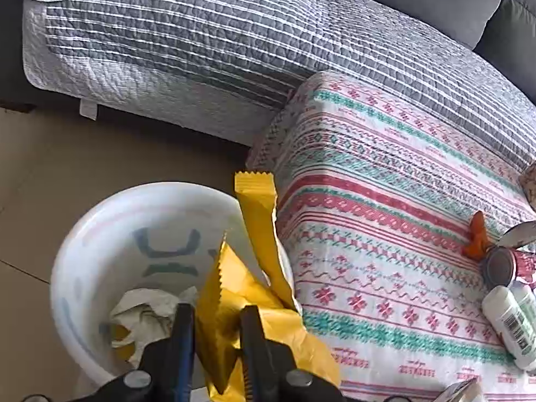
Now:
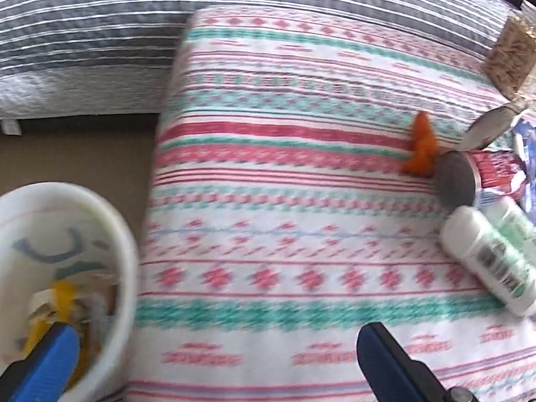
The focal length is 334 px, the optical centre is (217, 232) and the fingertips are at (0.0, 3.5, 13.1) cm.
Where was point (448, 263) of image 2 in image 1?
[484, 324]
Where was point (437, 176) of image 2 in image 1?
[484, 261]
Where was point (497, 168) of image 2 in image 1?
[526, 264]
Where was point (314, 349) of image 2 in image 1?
[410, 364]
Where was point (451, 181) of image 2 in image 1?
[495, 267]
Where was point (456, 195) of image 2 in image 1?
[496, 278]
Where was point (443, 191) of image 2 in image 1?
[487, 273]
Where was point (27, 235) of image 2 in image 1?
[152, 226]
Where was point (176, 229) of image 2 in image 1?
[328, 259]
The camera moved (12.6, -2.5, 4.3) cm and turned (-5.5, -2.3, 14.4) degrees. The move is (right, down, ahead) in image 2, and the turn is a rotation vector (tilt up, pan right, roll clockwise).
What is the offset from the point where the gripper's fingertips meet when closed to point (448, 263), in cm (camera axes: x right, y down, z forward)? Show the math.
Match in image 1: (484, 324)
Lens distortion: too large to triangulate
Estimated depth ≈ 19.9 cm
Right of the camera ≈ 16.8 cm
Down from the camera ≈ 2.3 cm
Offset = (right, down, depth) - fingertips = (16.8, 2.3, 19.9) - (0.0, 3.5, 13.1) = (16.8, -1.2, 6.8) cm
Between the fingers? no
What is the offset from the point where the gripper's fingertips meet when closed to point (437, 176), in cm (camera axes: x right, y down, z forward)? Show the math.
Match in image 1: (484, 261)
Lens distortion: too large to triangulate
Estimated depth ≈ 22.6 cm
Right of the camera ≈ 17.8 cm
Down from the camera ≈ -4.6 cm
Offset = (right, down, depth) - fingertips = (17.8, -4.6, 22.6) - (0.0, 3.5, 13.1) = (17.8, -8.1, 9.5) cm
Between the fingers? no
